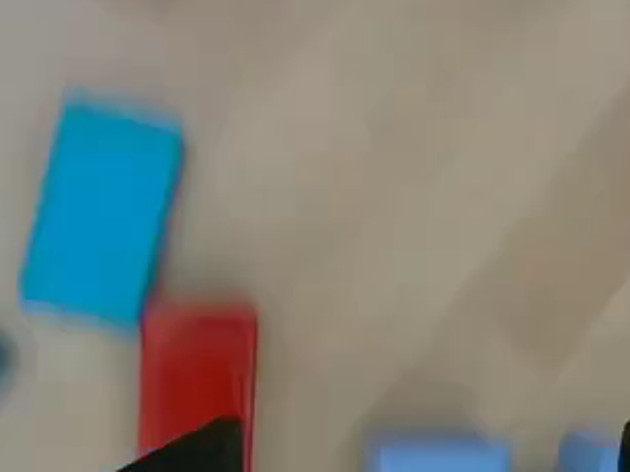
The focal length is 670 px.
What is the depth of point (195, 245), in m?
0.218
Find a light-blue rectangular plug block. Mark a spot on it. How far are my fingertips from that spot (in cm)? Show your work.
Where the fingertips would meet: pixel (428, 447), depth ≈ 11.0 cm
Light-blue rectangular plug block: pixel (117, 150), depth ≈ 19.5 cm
Ahead = object depth - fingertip depth = 19.5 - 11.0 = 8.5 cm
Right of the fingertips ≈ -8.3 cm
Down from the fingertips ≈ -7.2 cm
Distance = sqrt(ahead^2 + right^2 + down^2) = sqrt(8.5^2 + (-8.3)^2 + (-7.2)^2) = 13.9 cm
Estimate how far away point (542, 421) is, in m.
0.249
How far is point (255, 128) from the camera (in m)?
0.219
